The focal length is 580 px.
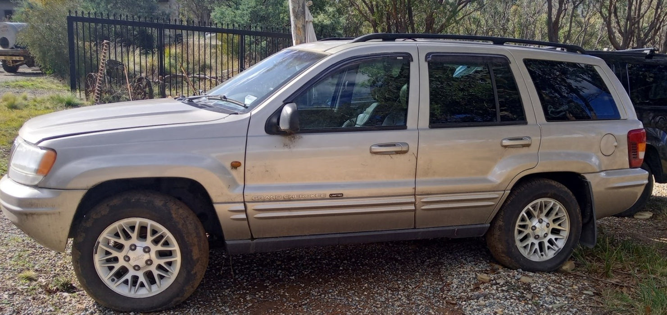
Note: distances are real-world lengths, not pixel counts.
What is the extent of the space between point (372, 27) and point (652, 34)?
11.8 m

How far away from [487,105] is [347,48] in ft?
4.03

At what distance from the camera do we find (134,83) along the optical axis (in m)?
12.3

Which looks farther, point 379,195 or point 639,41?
point 639,41

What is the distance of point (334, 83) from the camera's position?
421 centimetres

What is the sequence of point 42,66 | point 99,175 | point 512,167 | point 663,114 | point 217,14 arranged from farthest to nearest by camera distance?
1. point 217,14
2. point 42,66
3. point 663,114
4. point 512,167
5. point 99,175

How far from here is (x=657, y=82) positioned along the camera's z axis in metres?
6.84

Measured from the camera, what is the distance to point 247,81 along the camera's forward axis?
15.7ft

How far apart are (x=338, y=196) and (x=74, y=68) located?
35.2ft

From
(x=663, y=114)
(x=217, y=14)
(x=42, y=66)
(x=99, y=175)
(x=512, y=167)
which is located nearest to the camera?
(x=99, y=175)

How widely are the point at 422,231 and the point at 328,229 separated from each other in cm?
77

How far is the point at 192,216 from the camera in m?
3.92

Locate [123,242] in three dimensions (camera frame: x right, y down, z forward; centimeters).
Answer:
(-140, 57, 383)

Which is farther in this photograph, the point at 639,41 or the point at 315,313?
the point at 639,41

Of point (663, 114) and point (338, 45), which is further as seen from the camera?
point (663, 114)

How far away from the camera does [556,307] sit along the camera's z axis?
419 centimetres

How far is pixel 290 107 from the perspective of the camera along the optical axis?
12.7ft

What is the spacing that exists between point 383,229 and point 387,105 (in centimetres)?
95

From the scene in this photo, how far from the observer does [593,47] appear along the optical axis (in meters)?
35.8

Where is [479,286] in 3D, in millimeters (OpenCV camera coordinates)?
(1148, 1015, 4527)

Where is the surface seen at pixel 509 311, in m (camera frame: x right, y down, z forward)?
(1.25, 1.10, 4.11)

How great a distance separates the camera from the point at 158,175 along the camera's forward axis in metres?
3.76

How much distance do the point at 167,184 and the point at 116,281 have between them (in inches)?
28.7
